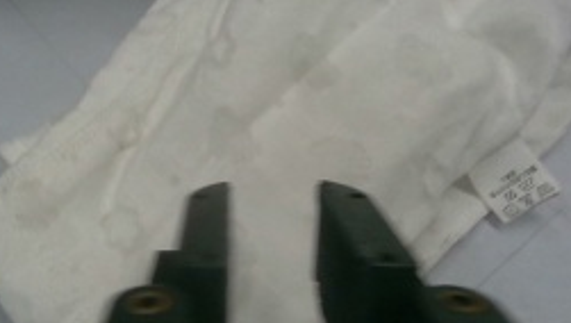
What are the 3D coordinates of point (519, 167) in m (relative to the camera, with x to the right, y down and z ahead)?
(0.077, 0.002, 0.173)

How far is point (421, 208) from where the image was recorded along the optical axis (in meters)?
0.16

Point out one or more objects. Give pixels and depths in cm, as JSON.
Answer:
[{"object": "cloth", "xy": [340, 69], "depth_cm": 16.9}, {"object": "small label", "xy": [517, 194], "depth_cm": 16.8}]

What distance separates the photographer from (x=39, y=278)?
5.73 inches

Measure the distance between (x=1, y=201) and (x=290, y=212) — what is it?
3.91 inches

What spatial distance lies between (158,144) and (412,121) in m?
0.08

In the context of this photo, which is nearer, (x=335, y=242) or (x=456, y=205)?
(x=335, y=242)

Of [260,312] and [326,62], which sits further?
[326,62]

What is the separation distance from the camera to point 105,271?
145 millimetres

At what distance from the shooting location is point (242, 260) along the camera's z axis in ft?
0.47

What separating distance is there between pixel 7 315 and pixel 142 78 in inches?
3.62

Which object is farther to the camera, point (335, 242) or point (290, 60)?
point (290, 60)

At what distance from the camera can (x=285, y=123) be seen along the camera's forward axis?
164 millimetres

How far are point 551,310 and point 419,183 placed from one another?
0.05m

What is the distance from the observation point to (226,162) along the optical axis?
16.0cm

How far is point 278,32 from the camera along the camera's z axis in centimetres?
17.1

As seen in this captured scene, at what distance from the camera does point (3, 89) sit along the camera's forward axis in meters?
0.21

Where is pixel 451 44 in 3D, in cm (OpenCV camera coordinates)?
(5.5, -3.9, 17.6)
